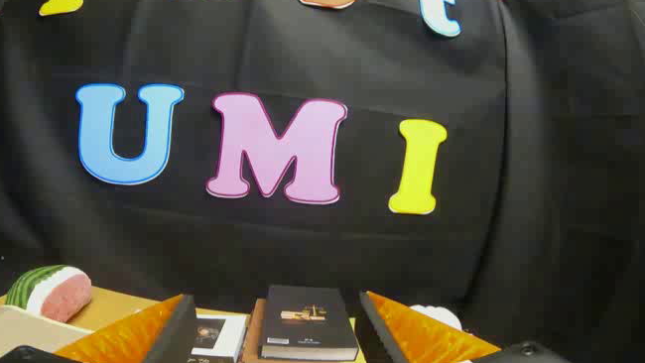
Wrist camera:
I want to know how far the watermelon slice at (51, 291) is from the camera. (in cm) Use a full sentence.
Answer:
Looking through the camera, the watermelon slice at (51, 291) is about 45.7 centimetres away.
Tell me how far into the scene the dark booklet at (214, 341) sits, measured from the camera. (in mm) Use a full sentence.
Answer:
The camera sees the dark booklet at (214, 341) at a depth of 511 millimetres.
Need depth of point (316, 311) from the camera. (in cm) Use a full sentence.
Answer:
The estimated depth of point (316, 311) from the camera is 60.4 centimetres.
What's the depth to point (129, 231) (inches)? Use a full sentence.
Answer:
The camera is separated from point (129, 231) by 31.2 inches.
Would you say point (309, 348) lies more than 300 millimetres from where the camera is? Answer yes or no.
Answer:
Yes.
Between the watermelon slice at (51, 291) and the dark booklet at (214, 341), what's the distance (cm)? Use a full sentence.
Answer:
The watermelon slice at (51, 291) and the dark booklet at (214, 341) sit about 36.6 centimetres from each other.
